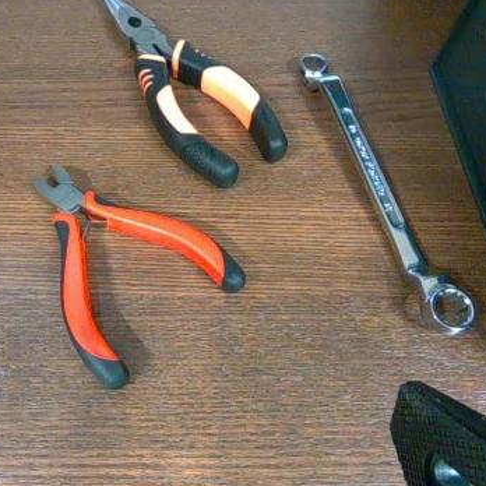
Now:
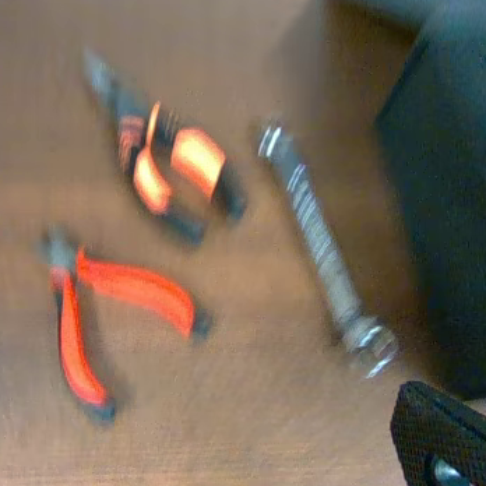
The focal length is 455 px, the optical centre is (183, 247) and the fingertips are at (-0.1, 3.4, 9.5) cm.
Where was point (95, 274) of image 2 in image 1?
[107, 223]
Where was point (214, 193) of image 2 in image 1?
[247, 134]
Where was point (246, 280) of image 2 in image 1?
[289, 228]
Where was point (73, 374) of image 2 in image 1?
[78, 338]
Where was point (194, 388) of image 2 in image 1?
[226, 354]
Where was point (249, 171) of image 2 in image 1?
[288, 112]
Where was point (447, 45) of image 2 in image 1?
out of view
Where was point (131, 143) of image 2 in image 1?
[152, 81]
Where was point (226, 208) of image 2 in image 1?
[262, 150]
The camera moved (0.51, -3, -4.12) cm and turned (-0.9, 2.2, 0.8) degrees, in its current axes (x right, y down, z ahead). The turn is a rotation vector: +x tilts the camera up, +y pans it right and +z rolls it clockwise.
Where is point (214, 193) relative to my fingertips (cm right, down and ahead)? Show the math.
In image 1: (247, 134)
Lens distortion: small
Without the rotation = (247, 134) rotated by (0.9, -2.2, -0.8) degrees = (228, 126)
Parallax in y = 126 - 193 = -67 px
Pixels from centre = 126 - 247 = -121 px
Depth = (focal length * move down - pixels from centre * move ahead) / parallax = (455 * (-3) - (-121) * (-4.12)) / (-67) = (-1365 - 498.52) / (-67) = -1863.52 / (-67) = 27.8 cm
Right of the camera = (x - centre x) * depth / focal length = (214 - 183) * 27.8 / 455 = 1.9 cm
Down from the camera = (y - centre y) * depth / focal length = (193 - 247) * 27.8 / 455 = -3.3 cm
Offset = (right, down, depth) - fingertips = (1.9, -3.3, 27.8) - (-0.1, 3.4, 9.5) = (2.0, -6.7, 18.3) cm
Between the fingers? no
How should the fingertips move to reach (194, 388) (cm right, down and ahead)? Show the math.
In image 1: (226, 354)
Lens distortion: small
Without the rotation = (226, 354) rotated by (0.9, -2.2, -0.8) degrees = (210, 346)
Parallax in y = 346 - 388 = -42 px
Pixels from centre = 346 - 247 = 99 px
Depth = (focal length * move down - pixels from centre * move ahead) / parallax = (455 * (-3) - 99 * (-4.12)) / (-42) = (-1365 - (-407.88)) / (-42) = -957.12 / (-42) = 22.8 cm
Right of the camera = (x - centre x) * depth / focal length = (194 - 183) * 22.8 / 455 = 0.6 cm
Down from the camera = (y - centre y) * depth / focal length = (388 - 247) * 22.8 / 455 = 7.1 cm
Offset = (right, down, depth) - fingertips = (0.6, 7.1, 22.8) - (-0.1, 3.4, 9.5) = (0.7, 3.7, 13.3) cm
Between the fingers? no
